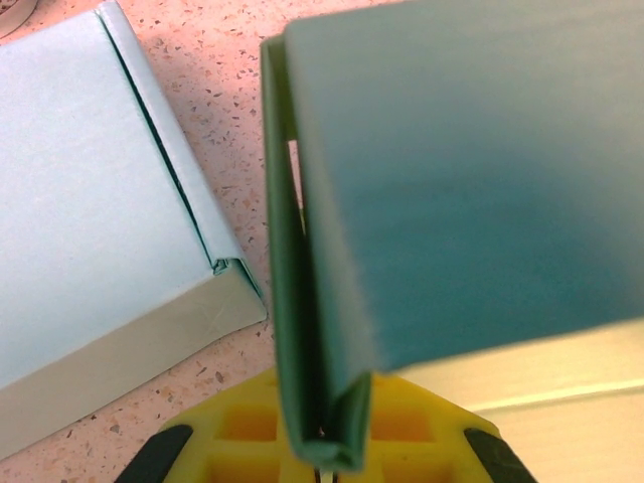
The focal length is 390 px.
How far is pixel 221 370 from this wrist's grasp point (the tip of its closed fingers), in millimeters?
47

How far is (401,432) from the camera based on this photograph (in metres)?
0.069

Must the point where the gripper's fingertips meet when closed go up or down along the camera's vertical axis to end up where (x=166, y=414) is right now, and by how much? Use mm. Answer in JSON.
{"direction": "down", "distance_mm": 20}

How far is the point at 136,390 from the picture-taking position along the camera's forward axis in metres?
0.124

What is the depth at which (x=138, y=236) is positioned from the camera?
0.096 m

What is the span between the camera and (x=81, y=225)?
3.84 inches

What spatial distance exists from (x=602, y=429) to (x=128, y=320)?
0.437 feet

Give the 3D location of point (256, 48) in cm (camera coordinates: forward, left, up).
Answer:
(17.0, 2.9, 8.4)

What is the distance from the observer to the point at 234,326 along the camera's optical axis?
12.4 centimetres

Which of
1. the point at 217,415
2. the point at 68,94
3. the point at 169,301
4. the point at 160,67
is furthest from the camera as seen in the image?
the point at 160,67

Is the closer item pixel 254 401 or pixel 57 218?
pixel 254 401

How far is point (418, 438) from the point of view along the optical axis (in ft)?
0.216

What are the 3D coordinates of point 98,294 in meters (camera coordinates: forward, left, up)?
(0.092, 0.053, -0.013)

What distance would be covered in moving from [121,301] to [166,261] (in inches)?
0.54

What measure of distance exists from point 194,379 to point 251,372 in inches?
0.72

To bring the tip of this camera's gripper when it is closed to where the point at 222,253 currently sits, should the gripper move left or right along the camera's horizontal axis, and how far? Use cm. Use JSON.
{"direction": "left", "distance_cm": 2.5}

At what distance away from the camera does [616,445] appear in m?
0.112

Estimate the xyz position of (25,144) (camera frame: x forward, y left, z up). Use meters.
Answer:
(0.106, 0.081, 0.027)

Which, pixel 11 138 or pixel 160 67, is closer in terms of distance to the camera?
pixel 11 138

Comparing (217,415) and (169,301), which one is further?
(169,301)

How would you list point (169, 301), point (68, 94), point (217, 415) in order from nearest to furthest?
point (217, 415) < point (169, 301) < point (68, 94)

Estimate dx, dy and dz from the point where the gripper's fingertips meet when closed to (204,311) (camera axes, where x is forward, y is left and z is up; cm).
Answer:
(1.1, 3.2, 1.6)

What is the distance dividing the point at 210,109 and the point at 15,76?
2.52 inches

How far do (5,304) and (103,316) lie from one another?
24 mm

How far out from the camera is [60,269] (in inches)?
3.70

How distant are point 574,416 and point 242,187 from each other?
0.130 m

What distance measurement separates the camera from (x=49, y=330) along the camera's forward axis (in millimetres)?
89
